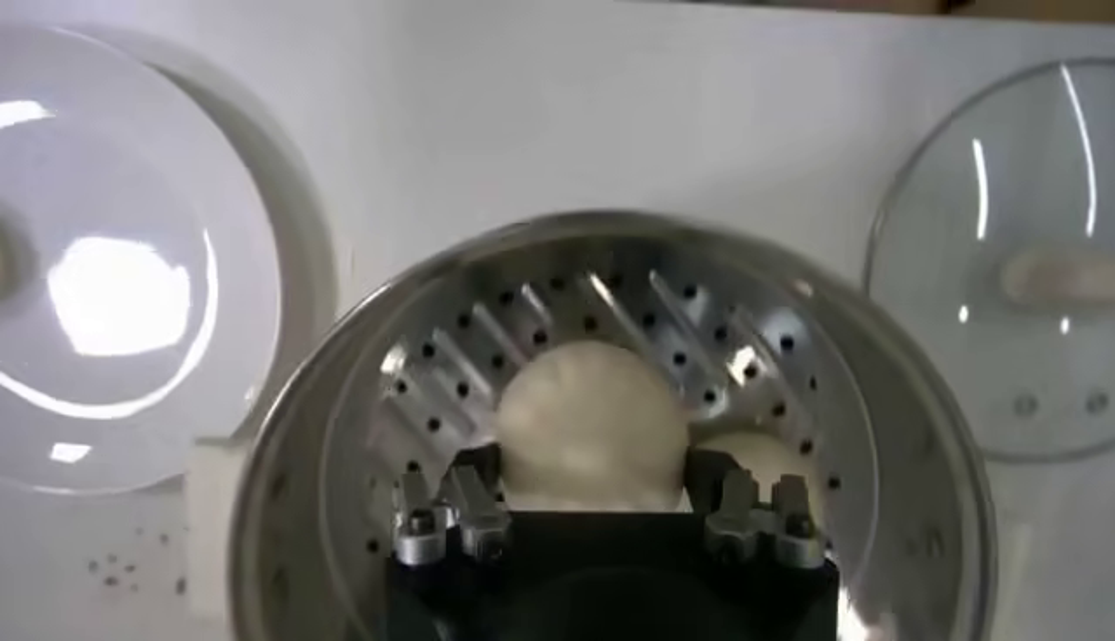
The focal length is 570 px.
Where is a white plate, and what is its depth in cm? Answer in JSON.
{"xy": [141, 262], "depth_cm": 40.9}
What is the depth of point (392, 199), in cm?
40.4
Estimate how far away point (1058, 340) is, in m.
0.420
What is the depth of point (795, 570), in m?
0.146
